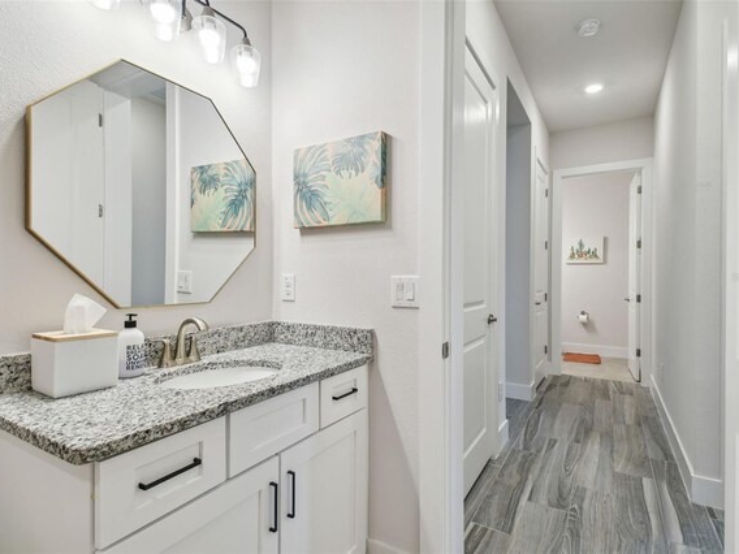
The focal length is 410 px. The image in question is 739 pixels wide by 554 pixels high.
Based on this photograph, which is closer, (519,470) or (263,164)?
(263,164)

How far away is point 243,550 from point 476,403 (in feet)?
5.10

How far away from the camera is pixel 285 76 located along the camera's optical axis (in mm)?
1818

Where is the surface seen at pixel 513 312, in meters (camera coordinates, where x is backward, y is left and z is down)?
(-3.79, -1.31, 0.33)

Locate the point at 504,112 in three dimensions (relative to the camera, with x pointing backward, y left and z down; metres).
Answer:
(-2.79, -0.91, -1.11)

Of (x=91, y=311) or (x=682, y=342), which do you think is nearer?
(x=91, y=311)

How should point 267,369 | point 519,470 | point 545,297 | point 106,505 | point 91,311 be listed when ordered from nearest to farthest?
point 106,505 → point 91,311 → point 267,369 → point 519,470 → point 545,297

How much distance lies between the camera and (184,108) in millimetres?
1507

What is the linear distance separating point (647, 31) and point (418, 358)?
2.90m

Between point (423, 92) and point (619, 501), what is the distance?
2.16 m

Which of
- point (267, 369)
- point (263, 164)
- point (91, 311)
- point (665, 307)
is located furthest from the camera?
point (665, 307)

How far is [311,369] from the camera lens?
4.28 ft

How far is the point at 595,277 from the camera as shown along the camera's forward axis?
5758 mm

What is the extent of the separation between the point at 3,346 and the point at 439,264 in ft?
4.13

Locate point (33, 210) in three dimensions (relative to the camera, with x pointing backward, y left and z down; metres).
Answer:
(-1.09, 0.91, -0.18)

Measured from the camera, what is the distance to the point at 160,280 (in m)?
1.44

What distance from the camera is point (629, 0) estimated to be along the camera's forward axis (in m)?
2.48

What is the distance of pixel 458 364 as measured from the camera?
151 centimetres

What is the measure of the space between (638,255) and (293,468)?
4336 mm

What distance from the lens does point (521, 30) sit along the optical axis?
111 inches

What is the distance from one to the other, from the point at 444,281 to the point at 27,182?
1.25 metres

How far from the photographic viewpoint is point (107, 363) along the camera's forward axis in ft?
3.56
